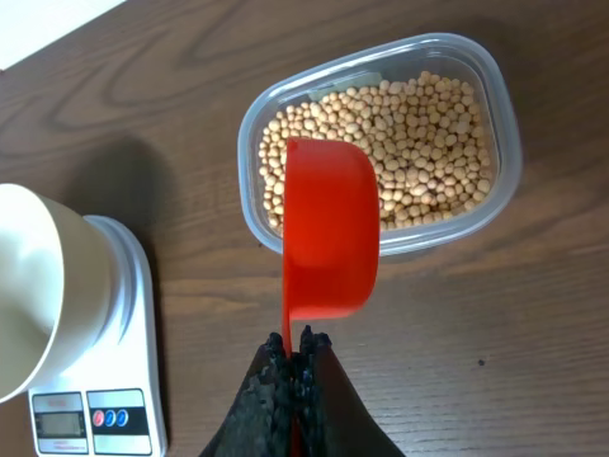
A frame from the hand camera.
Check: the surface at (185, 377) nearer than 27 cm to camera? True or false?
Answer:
False
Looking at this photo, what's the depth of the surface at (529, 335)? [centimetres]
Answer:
25.9 cm
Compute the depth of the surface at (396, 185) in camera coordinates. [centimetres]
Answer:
25.3 cm
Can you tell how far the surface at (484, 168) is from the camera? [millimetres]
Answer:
234 mm
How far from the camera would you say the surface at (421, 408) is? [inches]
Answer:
10.8 in
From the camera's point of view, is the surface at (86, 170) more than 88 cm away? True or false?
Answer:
False
